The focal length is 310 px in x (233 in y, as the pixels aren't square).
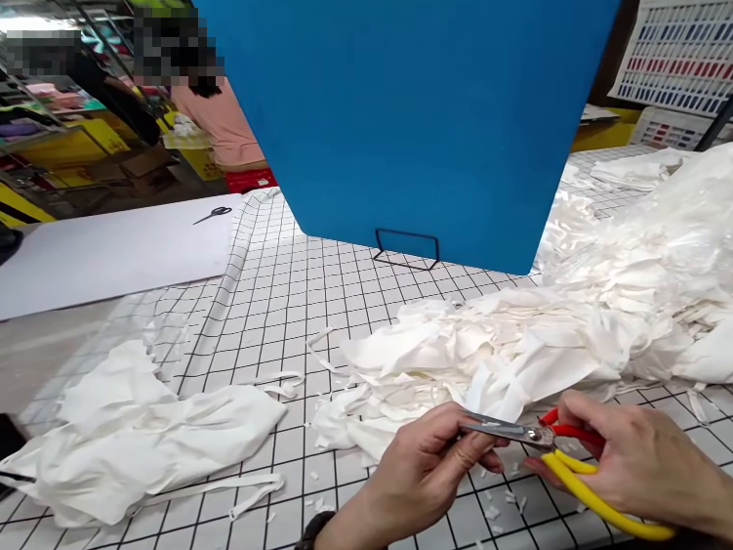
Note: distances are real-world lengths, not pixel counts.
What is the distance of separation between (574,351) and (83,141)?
396.8 cm

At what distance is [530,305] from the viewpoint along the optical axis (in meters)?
0.438

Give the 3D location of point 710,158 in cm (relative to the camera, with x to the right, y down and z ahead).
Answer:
(73.5, -33.6, 53.0)

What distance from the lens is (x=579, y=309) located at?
423 millimetres

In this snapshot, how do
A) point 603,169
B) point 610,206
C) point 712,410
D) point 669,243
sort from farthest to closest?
point 603,169 > point 610,206 > point 669,243 > point 712,410

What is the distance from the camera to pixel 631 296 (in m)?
0.464

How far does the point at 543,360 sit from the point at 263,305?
1.753 ft

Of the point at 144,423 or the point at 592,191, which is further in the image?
the point at 592,191

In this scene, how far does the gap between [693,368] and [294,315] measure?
2.145 feet

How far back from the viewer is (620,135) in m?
1.348

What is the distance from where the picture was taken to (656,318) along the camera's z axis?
40.3 centimetres

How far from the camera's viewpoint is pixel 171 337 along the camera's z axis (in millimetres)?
647

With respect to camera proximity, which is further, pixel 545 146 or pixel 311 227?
pixel 311 227

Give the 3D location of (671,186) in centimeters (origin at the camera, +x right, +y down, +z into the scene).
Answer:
(64.8, -25.2, 54.2)

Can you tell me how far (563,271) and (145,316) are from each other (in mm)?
809

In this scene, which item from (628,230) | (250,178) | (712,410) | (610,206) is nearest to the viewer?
(712,410)

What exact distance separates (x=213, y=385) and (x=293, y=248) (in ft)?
1.447

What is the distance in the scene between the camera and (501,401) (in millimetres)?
283

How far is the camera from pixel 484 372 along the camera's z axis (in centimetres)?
33.0

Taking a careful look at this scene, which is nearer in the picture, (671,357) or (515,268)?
(671,357)

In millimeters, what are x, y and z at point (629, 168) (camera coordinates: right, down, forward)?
(781, -427, 787)

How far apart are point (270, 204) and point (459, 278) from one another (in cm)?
70.7

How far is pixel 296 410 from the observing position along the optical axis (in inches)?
18.41
